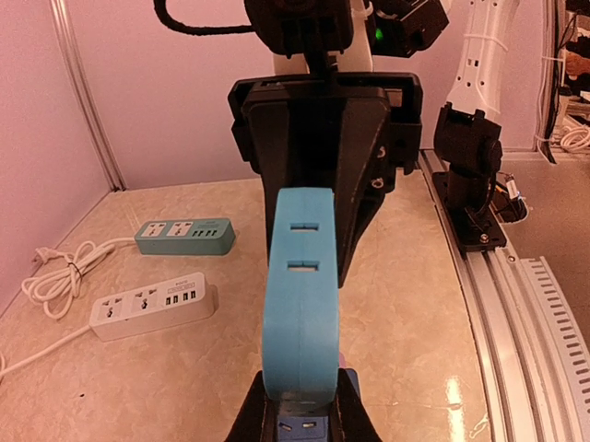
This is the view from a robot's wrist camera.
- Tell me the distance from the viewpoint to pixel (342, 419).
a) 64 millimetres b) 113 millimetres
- a) 64 millimetres
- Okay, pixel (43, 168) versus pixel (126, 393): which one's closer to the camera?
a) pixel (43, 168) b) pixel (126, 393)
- b) pixel (126, 393)
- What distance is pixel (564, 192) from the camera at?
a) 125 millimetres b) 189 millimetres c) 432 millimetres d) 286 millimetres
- c) 432 millimetres
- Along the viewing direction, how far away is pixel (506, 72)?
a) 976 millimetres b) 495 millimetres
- b) 495 millimetres
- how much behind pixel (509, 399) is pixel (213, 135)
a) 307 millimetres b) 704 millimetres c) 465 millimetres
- c) 465 millimetres
